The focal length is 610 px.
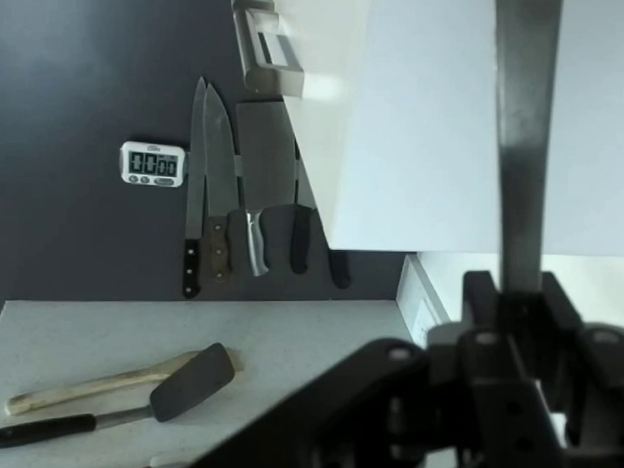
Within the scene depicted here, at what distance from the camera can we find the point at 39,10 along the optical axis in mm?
844

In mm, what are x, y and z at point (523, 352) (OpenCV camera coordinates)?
(53, 30, 148)

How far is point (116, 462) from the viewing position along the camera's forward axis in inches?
30.63

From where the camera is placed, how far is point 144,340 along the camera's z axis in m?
0.975

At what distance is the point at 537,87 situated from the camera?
112 millimetres

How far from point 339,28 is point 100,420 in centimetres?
69.1

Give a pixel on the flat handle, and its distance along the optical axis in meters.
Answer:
[523, 134], 0.118 meters

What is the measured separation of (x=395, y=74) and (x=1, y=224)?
0.877 metres

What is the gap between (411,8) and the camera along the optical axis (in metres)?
0.245

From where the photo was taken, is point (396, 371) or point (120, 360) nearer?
point (396, 371)

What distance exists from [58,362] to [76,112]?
0.353 meters

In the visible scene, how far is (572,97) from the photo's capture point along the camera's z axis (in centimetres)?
27.1

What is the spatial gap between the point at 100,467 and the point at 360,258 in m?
0.514

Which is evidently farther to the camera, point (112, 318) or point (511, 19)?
point (112, 318)

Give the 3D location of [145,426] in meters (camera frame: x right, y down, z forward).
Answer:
(-0.213, 0.251, 0.830)

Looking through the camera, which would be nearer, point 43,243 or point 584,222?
point 584,222

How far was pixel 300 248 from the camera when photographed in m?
1.044

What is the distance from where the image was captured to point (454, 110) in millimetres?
269
